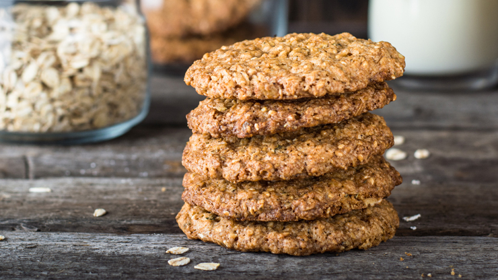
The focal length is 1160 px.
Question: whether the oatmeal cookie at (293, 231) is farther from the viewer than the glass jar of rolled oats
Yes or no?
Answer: no

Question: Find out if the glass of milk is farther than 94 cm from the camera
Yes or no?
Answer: no

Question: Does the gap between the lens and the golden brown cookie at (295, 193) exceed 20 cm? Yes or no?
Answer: yes

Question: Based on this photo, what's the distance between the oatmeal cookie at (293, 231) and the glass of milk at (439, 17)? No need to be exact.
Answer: 23 cm

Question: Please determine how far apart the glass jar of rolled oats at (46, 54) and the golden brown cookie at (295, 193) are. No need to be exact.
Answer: 16 cm

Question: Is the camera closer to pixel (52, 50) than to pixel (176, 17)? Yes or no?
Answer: yes

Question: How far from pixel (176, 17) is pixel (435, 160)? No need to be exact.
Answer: 18 cm

